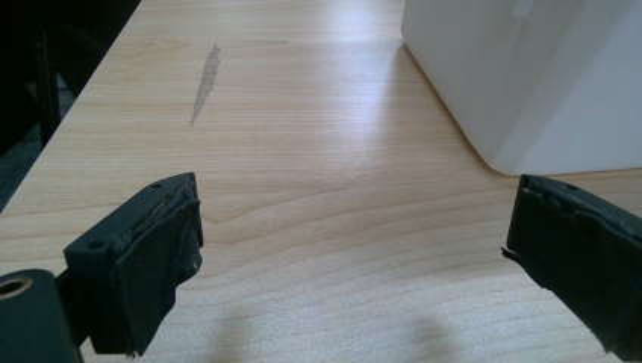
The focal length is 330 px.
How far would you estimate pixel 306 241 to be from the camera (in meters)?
0.13

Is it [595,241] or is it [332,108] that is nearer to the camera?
[595,241]

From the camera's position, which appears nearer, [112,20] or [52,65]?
[52,65]

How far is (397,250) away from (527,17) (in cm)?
9.8

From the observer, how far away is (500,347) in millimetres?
107

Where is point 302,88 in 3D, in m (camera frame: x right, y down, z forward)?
(-0.011, -0.058, 0.204)

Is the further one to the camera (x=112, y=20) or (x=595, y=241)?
(x=112, y=20)

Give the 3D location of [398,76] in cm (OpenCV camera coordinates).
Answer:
(5.3, -7.0, 21.9)

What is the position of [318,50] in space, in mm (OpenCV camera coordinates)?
(-1, -95, 239)

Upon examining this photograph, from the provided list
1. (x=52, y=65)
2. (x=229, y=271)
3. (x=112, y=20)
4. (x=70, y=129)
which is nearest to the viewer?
(x=229, y=271)

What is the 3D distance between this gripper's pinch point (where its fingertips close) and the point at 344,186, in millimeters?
39

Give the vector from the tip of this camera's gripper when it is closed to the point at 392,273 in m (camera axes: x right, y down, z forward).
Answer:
(0.017, 0.028, 0.011)

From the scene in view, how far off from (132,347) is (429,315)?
91 mm

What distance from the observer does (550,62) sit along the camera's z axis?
0.11 metres

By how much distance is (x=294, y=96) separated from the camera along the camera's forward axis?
0.20 meters

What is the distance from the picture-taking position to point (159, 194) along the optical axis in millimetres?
75

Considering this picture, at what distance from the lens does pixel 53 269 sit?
11.8 cm

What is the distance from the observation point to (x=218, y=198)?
0.14 metres

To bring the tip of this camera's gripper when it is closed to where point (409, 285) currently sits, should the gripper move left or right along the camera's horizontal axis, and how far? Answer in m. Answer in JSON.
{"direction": "right", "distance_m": 0.022}

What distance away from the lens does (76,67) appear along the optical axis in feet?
3.62

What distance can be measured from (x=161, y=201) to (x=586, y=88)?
0.14 meters

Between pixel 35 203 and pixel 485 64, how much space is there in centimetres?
20.4

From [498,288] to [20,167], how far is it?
131.1cm

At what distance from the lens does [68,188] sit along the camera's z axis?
14.4 centimetres

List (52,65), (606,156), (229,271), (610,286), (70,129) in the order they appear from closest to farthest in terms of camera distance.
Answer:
(610,286) < (229,271) < (606,156) < (70,129) < (52,65)

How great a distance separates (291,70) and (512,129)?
0.14 meters

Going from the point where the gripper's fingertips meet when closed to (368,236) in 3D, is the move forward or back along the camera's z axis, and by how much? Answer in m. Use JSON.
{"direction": "forward", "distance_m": 0.021}
